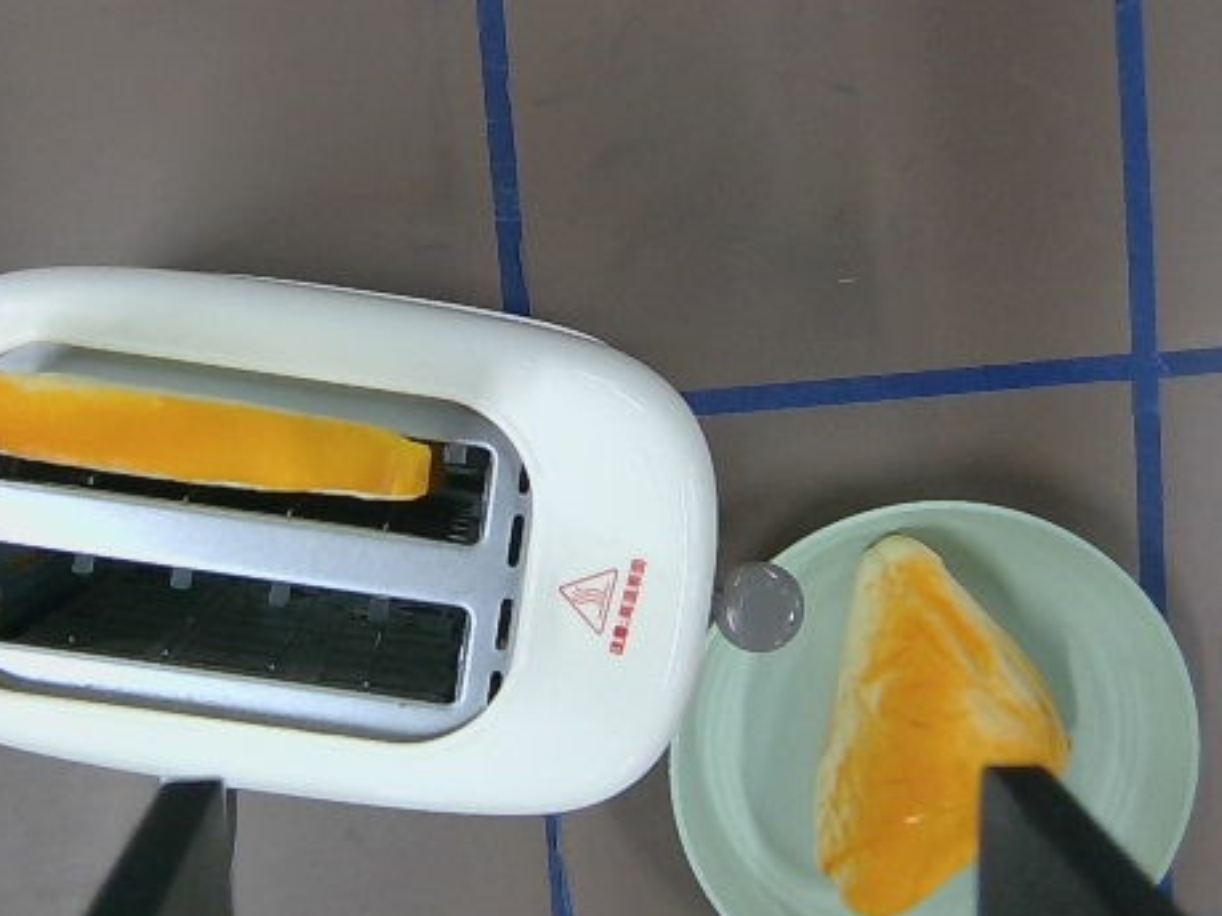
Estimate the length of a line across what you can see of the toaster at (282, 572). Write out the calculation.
Actual size: about 13.1 cm
Opposite edges: (255, 790), (318, 285)
Apparent size = sqrt((318 - 255)^2 + (790 - 285)^2) = 509 px
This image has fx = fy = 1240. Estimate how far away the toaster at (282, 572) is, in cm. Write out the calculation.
Distance from the camera = focal length * actual size / apparent size = 1240 * 13.1 / 509 = 31.9 cm
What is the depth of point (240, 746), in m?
0.32
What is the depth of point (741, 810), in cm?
48.6
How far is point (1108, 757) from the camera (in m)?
0.48
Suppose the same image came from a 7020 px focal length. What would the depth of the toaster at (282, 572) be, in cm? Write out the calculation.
Distance from the camera = focal length * actual size / apparent size = 7020 * 13.1 / 509 = 180.7 cm
